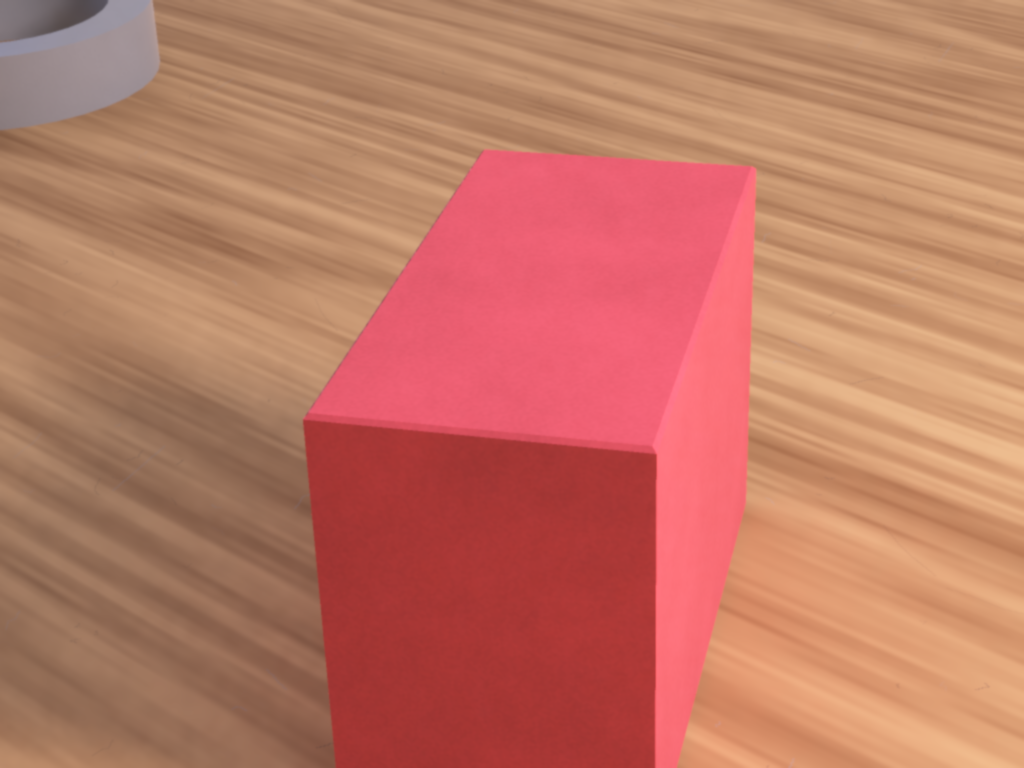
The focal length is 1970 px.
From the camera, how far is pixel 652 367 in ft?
1.026

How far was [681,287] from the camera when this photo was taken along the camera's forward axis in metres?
0.337

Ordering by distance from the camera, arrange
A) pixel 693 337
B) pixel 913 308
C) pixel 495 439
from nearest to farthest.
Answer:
pixel 495 439
pixel 693 337
pixel 913 308

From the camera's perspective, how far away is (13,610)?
39.6 cm

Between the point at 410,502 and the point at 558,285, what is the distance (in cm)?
5.4

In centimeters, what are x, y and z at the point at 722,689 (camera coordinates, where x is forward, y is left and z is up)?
(36.6, -3.9, -5.7)

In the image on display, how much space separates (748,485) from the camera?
429 millimetres

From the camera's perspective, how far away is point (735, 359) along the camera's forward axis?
378mm

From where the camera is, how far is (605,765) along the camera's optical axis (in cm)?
32.2

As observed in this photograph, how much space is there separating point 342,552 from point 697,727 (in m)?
0.082

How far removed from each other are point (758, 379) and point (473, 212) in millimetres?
125

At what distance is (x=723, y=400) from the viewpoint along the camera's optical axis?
36.5 cm

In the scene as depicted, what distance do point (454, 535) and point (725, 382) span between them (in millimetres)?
80

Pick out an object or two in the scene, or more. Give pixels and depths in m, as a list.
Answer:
- box (538,469): 0.297 m

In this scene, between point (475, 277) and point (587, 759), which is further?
point (475, 277)

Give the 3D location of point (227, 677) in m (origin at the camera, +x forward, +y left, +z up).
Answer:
(0.374, 0.054, -0.056)

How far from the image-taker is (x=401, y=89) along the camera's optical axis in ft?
2.134

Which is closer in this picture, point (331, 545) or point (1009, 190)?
point (331, 545)
